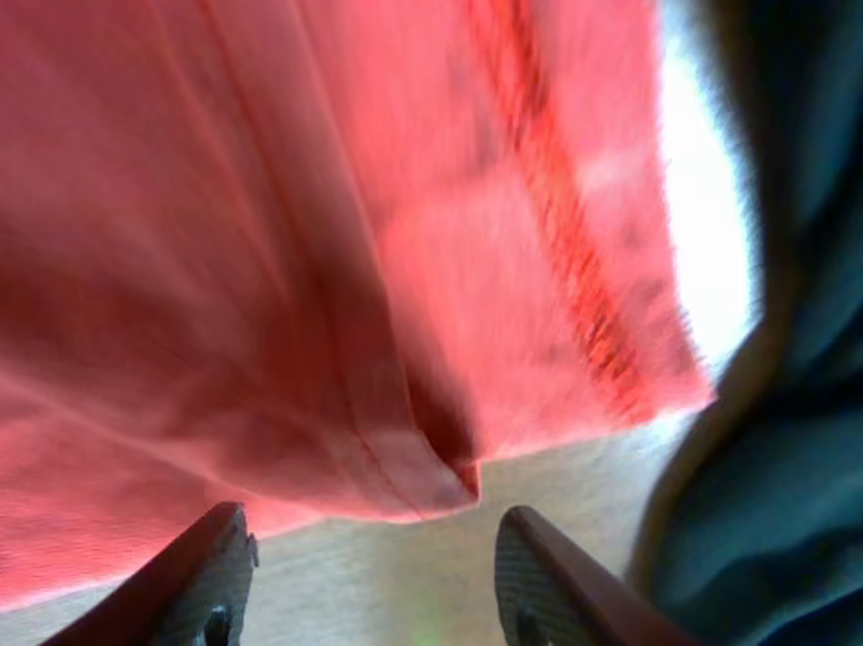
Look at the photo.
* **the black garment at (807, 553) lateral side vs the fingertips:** right
